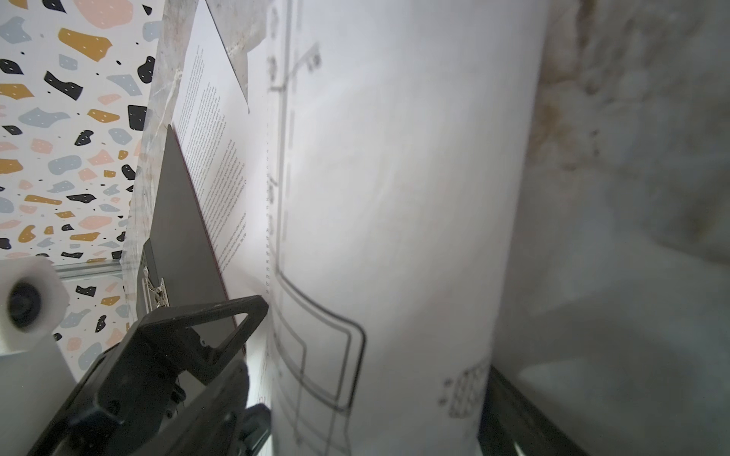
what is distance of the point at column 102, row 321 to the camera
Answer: Around 716 mm
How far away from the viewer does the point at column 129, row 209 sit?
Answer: Around 657 mm
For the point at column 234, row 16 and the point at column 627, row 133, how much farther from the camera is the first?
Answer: Around 145 mm
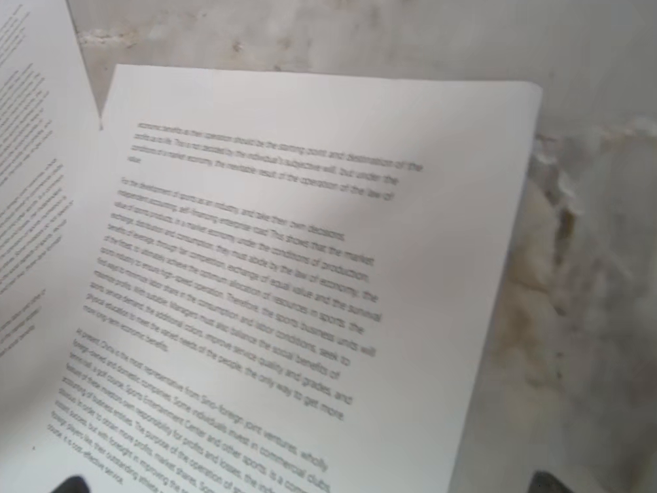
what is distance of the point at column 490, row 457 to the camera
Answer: Around 127 mm
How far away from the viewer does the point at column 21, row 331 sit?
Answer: Around 226 mm
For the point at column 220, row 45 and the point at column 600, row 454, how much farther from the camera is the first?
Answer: Around 83 mm
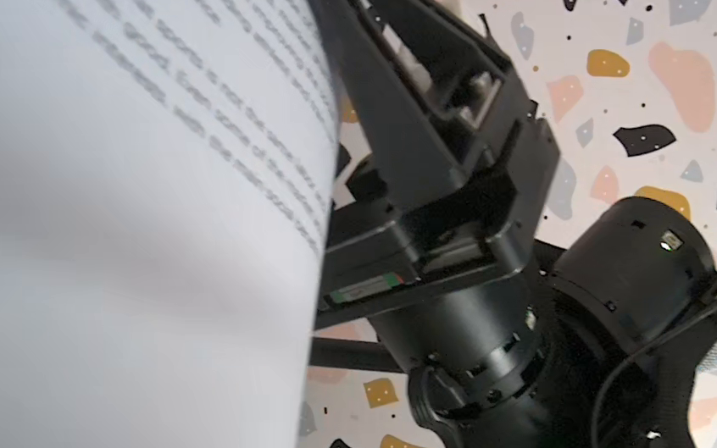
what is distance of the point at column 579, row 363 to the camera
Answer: Around 214 mm
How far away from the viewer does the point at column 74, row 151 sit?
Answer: Around 85 mm
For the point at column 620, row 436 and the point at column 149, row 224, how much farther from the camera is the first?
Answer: Around 103 mm
